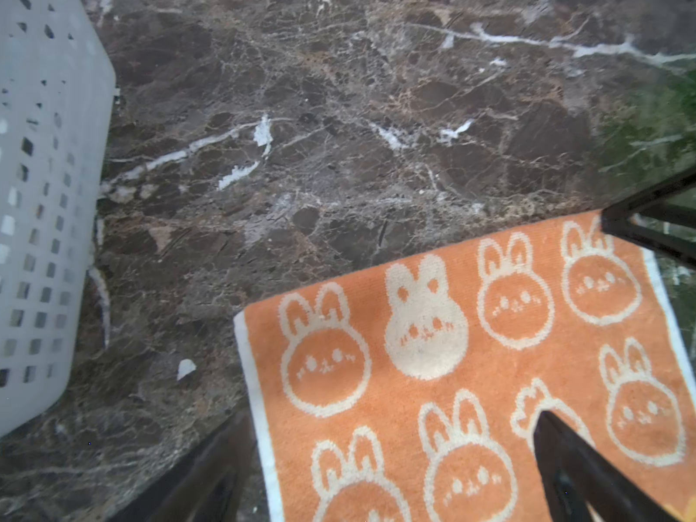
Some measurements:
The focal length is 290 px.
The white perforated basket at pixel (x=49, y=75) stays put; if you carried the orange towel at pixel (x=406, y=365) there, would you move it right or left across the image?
left

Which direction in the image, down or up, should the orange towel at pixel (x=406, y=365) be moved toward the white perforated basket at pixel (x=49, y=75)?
up

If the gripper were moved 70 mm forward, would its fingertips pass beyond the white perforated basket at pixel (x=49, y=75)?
no

